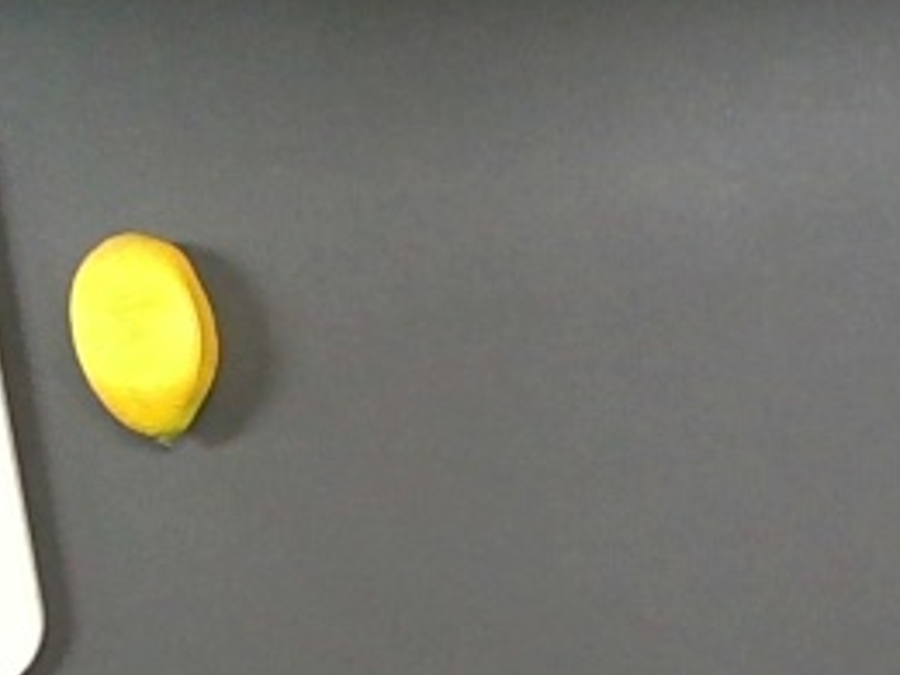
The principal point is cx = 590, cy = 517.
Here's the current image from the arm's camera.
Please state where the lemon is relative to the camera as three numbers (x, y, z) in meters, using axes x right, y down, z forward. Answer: -0.185, -0.085, 0.547
